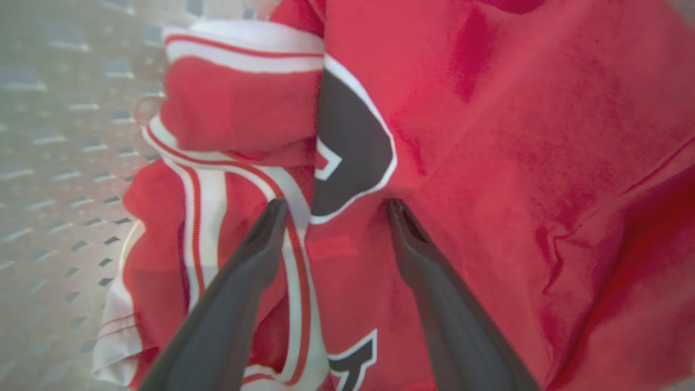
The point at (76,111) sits 7.5 centimetres from the camera.
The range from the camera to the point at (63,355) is 9.9 centimetres.
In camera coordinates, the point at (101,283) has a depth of 11.9 centimetres.
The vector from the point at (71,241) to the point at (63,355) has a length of 4.7 centimetres.
